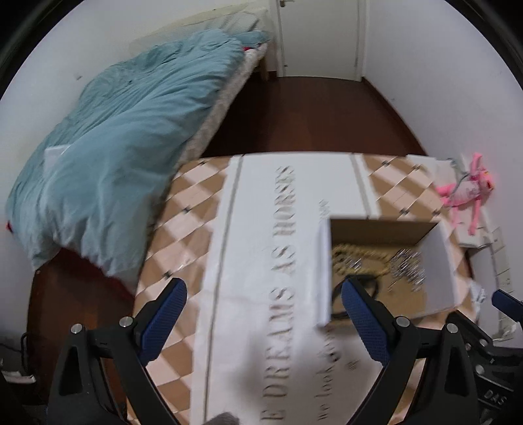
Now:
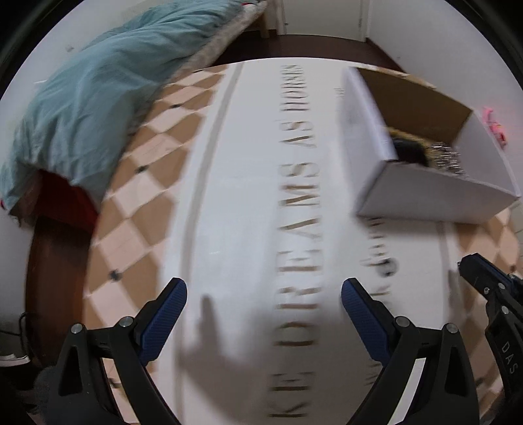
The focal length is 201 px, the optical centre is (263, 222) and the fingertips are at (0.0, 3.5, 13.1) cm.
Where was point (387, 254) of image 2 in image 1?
[335, 348]
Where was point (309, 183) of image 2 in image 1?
[286, 303]
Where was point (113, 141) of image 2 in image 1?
[139, 242]
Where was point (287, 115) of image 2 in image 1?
[277, 240]
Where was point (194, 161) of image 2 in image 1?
[208, 278]
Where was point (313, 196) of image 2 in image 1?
[289, 313]
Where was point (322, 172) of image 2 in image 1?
[297, 294]
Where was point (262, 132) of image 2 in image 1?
[257, 259]
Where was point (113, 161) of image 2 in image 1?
[141, 258]
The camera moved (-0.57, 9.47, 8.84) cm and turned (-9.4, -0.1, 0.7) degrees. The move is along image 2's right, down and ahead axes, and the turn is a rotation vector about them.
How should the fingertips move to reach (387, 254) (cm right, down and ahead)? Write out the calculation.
Match in image 1: (335, 348)
Lens distortion: large, but it mostly cancels out here
With the camera's turn undone = (335, 348) rotated by (9.4, 0.1, -0.7) degrees = (331, 305)
Parallax in x = 331 - 387 = -56 px
Pixels from centre = 331 - 263 = 68 px
Depth = (focal length * move right - pixels from centre * move ahead) / parallax = (201 * (-0.57) - 68 * 8.84) / (-56) = (-114.57 - 601.12) / (-56) = -715.69 / (-56) = 12.8 cm
Right of the camera: about 9.3 cm
Down from the camera: about 2.4 cm
Offset = (right, down, depth) - fingertips = (9.3, 2.4, 12.8) - (0.0, 3.5, 13.1) = (9.3, -1.1, -0.3) cm
Between the fingers? no
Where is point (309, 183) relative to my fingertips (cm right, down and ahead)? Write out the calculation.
Match in image 1: (286, 303)
Lens distortion: too large to triangulate
Estimated depth: about 16.2 cm
Right of the camera: about 3.8 cm
Down from the camera: about -3.3 cm
Offset = (right, down, depth) - fingertips = (3.8, -3.3, 16.2) - (0.0, 3.5, 13.1) = (3.8, -6.8, 3.1) cm
Between the fingers? no
